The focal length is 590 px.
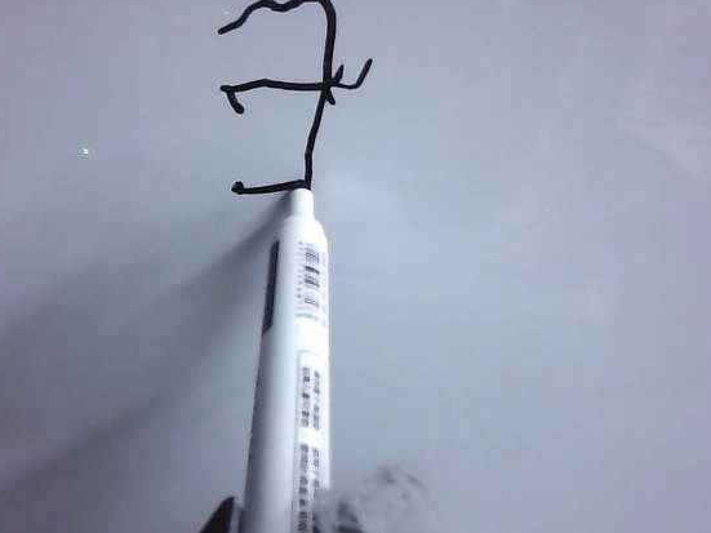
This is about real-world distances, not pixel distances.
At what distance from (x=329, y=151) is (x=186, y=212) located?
0.046 metres

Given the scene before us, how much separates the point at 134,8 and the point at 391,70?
69mm

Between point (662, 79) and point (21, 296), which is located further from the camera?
point (21, 296)

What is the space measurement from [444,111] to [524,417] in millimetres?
100

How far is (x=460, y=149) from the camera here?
0.523 feet

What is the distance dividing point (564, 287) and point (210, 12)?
0.122 m

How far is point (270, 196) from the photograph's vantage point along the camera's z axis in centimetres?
16.8

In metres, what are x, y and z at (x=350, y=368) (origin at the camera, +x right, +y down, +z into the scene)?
(-0.002, 0.033, 0.189)

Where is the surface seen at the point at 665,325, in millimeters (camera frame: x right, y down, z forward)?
(89, 17, 172)

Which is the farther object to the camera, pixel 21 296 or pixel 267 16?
pixel 21 296

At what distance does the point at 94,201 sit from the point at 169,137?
0.031m

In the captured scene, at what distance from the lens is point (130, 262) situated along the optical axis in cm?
17.8

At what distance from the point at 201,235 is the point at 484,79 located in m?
0.090

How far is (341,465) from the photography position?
202 mm

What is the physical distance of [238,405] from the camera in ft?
0.629

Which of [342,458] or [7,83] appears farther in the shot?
[342,458]

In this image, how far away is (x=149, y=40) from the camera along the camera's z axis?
157mm

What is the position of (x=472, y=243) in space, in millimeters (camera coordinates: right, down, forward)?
(34, -7, 169)

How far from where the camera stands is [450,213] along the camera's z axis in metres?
0.166

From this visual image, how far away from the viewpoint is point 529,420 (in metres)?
0.189

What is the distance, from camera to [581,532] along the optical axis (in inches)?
8.02
